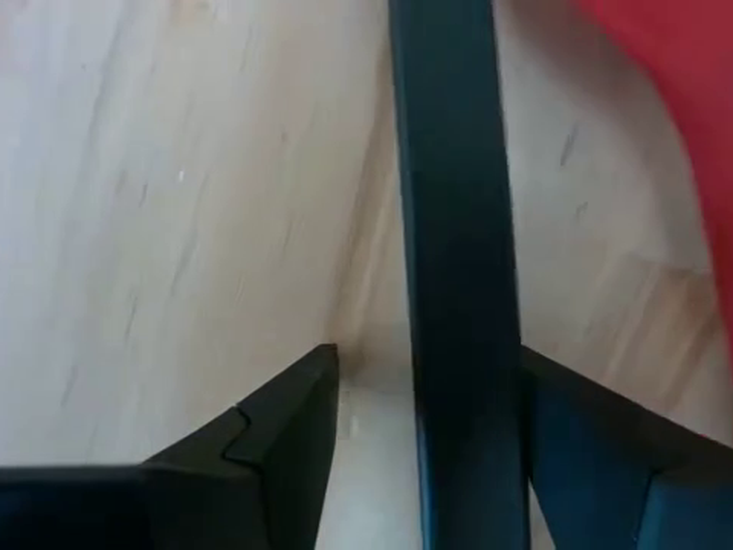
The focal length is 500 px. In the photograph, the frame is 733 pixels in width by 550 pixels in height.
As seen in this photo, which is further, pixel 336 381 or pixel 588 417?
pixel 336 381

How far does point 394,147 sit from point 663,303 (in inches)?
2.74

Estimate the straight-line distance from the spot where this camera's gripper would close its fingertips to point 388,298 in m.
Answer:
0.017

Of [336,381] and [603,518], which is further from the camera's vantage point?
[336,381]

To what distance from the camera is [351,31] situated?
10.2 centimetres

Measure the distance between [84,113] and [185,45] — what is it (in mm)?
25

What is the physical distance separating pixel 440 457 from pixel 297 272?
1.88 inches

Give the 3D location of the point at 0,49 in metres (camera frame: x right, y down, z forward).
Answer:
(-0.074, -0.046, 0.101)

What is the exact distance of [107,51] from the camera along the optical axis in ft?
0.333

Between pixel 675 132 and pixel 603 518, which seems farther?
pixel 675 132

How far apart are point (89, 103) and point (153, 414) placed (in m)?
0.068

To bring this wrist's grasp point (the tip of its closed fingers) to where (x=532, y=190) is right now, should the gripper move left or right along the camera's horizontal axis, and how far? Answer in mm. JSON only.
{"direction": "right", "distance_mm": 23}

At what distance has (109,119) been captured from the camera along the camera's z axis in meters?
0.103

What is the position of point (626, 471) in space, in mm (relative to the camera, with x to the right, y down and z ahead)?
(33, 25, 62)

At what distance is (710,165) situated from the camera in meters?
0.095

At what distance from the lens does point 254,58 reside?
0.102m

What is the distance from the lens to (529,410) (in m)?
0.091

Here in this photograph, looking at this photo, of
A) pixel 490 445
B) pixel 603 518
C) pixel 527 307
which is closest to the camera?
pixel 603 518

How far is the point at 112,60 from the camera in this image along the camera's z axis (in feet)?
0.334

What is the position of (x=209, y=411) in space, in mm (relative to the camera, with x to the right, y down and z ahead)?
(-35, 31, 111)

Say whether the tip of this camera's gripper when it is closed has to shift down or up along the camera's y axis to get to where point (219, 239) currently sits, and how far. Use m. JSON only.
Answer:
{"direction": "up", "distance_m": 0.028}

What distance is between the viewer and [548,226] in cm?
10.7

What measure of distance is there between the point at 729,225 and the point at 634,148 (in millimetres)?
24

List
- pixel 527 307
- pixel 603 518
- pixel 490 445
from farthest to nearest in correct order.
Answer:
pixel 527 307, pixel 490 445, pixel 603 518

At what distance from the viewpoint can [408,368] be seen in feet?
0.362

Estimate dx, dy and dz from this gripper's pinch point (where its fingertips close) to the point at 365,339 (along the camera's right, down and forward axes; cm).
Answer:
(-1.3, -0.6, 0.0)
